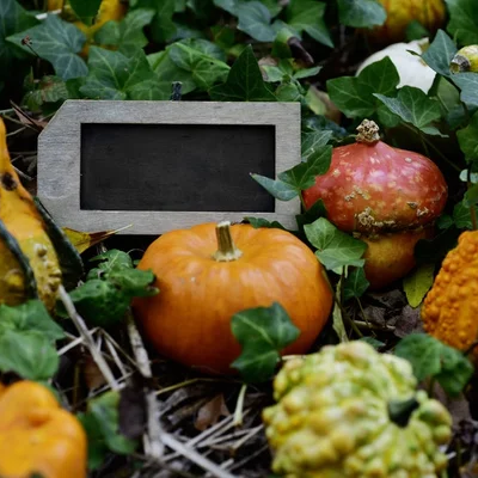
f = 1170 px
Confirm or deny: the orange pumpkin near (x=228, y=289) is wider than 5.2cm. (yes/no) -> Yes
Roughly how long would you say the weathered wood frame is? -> 15.3cm
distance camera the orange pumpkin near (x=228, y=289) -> 61.2cm
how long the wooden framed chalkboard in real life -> 15.2cm
